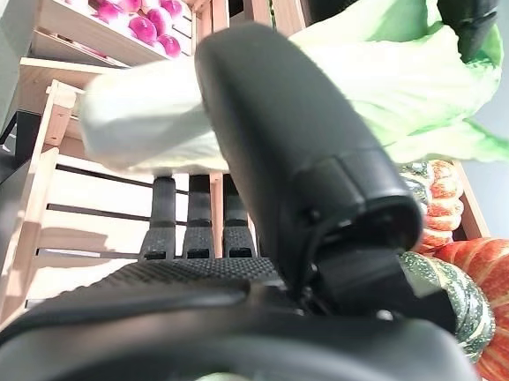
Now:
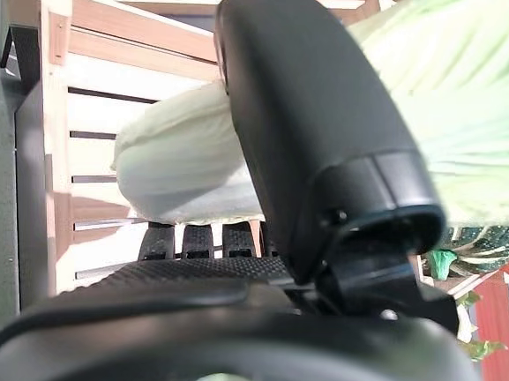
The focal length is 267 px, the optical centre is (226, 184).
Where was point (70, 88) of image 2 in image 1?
[58, 165]
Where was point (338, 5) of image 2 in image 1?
hidden
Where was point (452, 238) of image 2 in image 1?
hidden
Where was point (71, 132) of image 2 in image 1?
[49, 205]
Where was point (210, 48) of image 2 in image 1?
hidden
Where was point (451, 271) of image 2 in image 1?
hidden
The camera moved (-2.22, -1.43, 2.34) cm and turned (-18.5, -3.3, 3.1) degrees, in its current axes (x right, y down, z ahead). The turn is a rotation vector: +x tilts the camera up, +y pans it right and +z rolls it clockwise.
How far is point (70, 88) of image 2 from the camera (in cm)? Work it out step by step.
In image 1: (58, 165)
Lens distortion: small
With the camera's turn undone = (58, 165) rotated by (18.5, 3.3, -3.1) degrees = (65, 85)
Parallax in x = 65 − 70 = -5 px, too small to triangulate
Estimated depth ≈ 41.1 cm
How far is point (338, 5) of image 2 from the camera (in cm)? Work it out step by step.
In image 1: hidden, so can't triangulate
Estimated depth ≈ 44.7 cm
